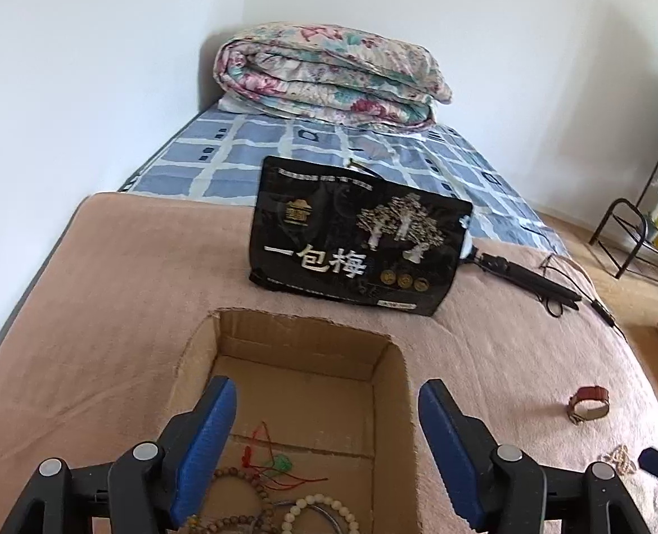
Prompt: Where along the depth axis is the spot at pixel <416, 8>, counting from the camera?
(1) 45.8 inches (2) 81.3 inches (3) 144.3 inches (4) 256.0 inches
Response: 1

Prompt: Taking depth into account, what's the distance between the spot at pixel <416, 8> and the spot at pixel <133, 152>?
(1) 26.5 inches (2) 7.0 inches (3) 51.7 inches (4) 13.6 inches
Response: 3

Prompt: What depth would a depth sensor at the camera report for the spot at pixel <303, 16>?
(1) 46.6 inches (2) 141.4 inches (3) 81.2 inches (4) 246.1 inches
Response: 1

